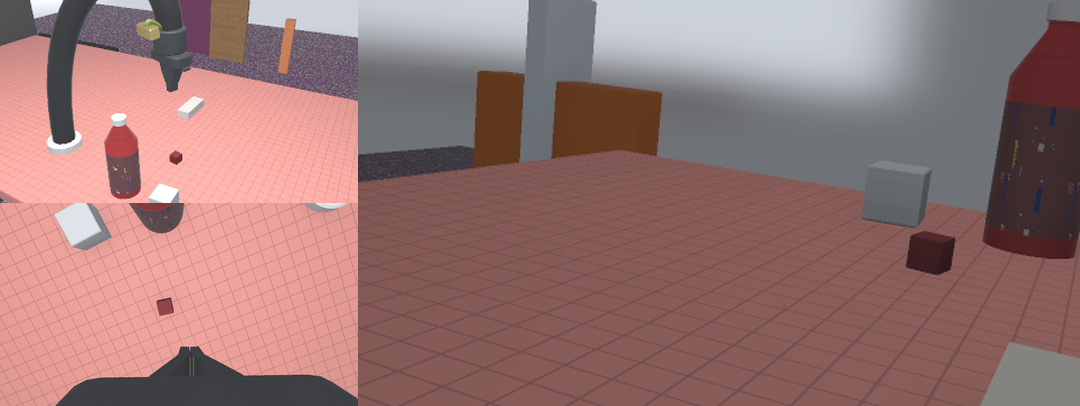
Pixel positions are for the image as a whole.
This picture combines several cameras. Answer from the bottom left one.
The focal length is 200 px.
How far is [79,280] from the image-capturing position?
0.318m

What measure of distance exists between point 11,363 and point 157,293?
0.277 metres

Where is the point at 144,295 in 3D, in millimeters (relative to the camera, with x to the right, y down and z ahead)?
(-55, -15, 322)

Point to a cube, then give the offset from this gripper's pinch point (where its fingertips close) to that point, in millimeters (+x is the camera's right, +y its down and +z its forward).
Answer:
[165, 306], offset (-29, -38, 156)

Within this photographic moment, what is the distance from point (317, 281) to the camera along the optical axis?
1.054ft

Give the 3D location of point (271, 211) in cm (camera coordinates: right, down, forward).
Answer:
(14.2, -14.2, 30.5)

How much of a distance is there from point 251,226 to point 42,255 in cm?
33.0

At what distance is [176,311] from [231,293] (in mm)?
94

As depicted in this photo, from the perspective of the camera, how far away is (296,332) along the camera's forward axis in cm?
33.4

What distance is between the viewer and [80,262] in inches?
12.34

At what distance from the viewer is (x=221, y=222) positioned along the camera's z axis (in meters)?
0.306

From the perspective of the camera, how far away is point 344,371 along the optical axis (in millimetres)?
345

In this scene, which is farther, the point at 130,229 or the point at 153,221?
the point at 130,229

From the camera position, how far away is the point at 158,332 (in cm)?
33.2

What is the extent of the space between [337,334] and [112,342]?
1.248 feet

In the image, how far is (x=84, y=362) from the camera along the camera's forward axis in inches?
13.33

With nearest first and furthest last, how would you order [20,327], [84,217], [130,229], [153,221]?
[153,221] → [84,217] → [130,229] → [20,327]
